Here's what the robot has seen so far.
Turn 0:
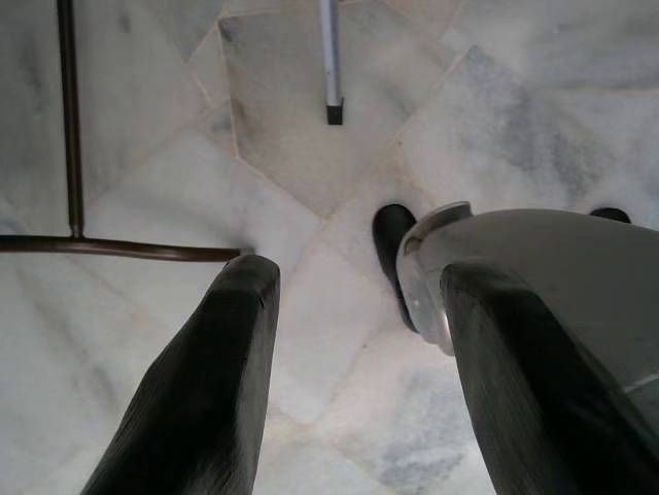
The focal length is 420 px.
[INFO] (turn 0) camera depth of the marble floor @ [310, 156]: 0.619 m
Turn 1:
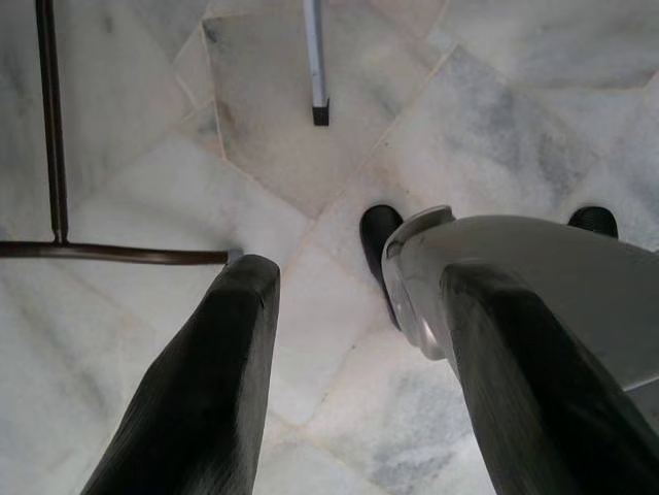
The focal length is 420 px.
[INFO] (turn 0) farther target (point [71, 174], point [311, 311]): point [311, 311]
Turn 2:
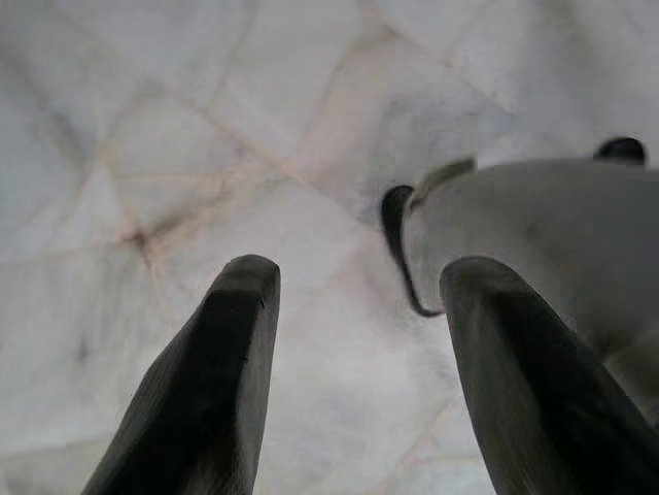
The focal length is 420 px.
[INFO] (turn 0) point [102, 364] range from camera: 0.668 m
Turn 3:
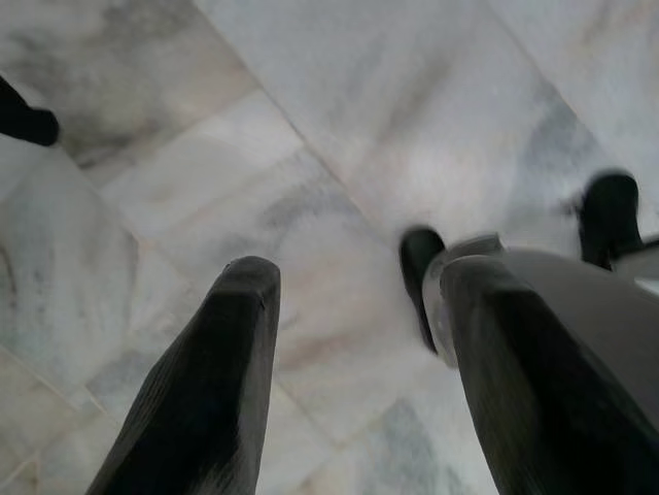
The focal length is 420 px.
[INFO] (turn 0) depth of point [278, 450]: 0.657 m
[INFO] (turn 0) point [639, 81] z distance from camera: 0.585 m
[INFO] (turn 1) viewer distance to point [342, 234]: 0.623 m
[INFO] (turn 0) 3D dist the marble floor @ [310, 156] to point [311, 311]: 0.232 m
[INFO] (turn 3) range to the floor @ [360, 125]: 0.615 m
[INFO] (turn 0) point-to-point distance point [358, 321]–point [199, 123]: 0.381 m
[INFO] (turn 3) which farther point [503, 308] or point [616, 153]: point [616, 153]
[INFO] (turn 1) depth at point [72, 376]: 0.664 m
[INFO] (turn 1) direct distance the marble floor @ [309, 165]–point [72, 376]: 0.503 m
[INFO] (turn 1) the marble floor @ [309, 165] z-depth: 0.618 m
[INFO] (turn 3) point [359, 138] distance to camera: 0.617 m
